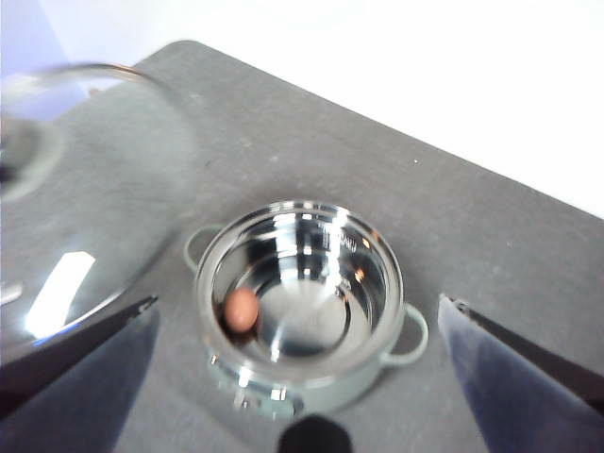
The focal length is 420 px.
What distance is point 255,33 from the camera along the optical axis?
0.879 meters

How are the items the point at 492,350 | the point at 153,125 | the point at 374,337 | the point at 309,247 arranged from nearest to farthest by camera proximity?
the point at 492,350, the point at 374,337, the point at 309,247, the point at 153,125

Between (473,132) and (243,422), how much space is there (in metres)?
0.575

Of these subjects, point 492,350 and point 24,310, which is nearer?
point 492,350

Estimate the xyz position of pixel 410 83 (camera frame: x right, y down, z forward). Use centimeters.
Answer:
(17.3, -24.4, 73.5)

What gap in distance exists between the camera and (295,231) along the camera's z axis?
0.542m

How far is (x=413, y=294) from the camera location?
2.027ft

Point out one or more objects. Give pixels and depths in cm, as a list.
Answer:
- lid (95, 189): 73.3 cm
- brown egg (243, 308): 50.8 cm

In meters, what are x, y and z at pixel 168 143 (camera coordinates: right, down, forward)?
(-0.264, -0.152, 0.797)

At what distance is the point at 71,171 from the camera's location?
756 millimetres

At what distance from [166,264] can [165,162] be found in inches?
8.49

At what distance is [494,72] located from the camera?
63.1cm

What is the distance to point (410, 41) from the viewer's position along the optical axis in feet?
2.228

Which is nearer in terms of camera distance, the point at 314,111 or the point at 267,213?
the point at 267,213

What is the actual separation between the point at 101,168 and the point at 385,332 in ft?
1.934

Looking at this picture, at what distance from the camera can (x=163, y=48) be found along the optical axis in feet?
3.214

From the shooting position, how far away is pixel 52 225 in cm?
69.0

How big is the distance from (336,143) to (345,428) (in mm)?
491
